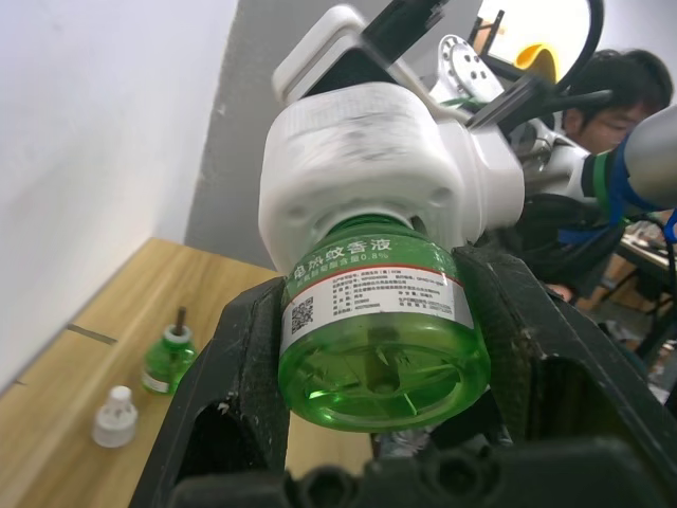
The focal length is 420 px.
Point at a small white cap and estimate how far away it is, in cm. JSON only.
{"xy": [112, 416], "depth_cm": 27.2}
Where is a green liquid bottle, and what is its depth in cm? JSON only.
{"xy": [374, 327], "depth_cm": 7.2}
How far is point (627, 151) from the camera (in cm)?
28.1
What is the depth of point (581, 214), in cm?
31.6
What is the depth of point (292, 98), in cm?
14.8
